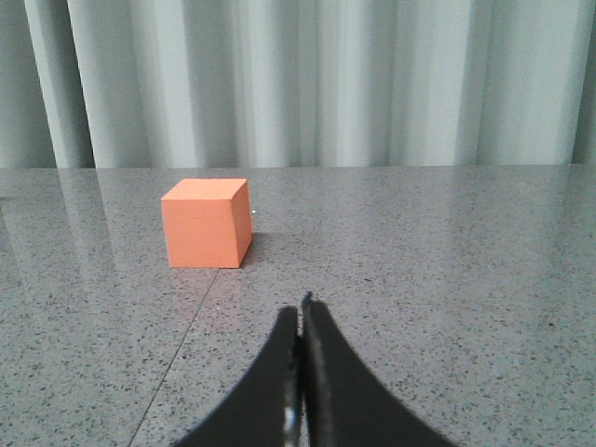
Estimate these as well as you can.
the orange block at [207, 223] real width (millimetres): 83
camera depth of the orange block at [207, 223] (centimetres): 38
